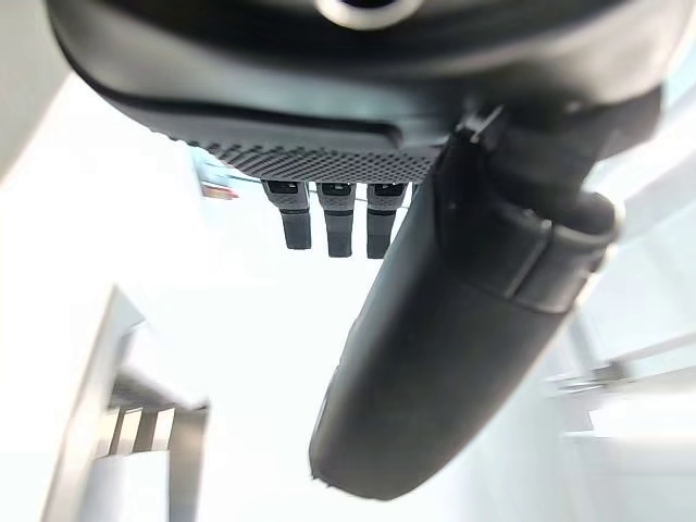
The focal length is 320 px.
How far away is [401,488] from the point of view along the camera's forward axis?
0.262 feet

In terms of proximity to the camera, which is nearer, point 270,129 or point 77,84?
point 270,129

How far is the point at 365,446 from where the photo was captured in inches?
2.85

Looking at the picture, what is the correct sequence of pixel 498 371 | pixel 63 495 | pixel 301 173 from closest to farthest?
pixel 498 371 < pixel 301 173 < pixel 63 495

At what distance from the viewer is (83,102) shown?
139 mm

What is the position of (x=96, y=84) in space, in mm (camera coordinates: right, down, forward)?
(-38, -27, 46)

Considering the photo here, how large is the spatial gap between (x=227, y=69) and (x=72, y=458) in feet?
0.557

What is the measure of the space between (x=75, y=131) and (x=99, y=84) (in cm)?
12.6

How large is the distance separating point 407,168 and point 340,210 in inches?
2.82

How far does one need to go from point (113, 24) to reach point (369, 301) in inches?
2.10

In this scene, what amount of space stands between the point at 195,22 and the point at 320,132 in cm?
2.0

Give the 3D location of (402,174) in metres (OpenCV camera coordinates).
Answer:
(0.010, -0.024, 0.077)

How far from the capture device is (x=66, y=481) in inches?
5.02

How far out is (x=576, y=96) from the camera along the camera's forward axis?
42mm

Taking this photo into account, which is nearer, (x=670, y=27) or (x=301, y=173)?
(x=670, y=27)

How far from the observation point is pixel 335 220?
0.149m

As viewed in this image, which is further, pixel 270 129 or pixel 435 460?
pixel 435 460

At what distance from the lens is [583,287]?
0.165ft

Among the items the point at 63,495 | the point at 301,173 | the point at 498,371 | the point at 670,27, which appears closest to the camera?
the point at 670,27

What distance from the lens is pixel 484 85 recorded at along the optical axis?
4.2 centimetres

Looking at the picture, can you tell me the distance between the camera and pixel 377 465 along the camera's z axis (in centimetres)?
7.6

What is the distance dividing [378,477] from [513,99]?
3.23 inches

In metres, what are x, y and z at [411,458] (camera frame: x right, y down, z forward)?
(0.011, 0.041, 0.072)
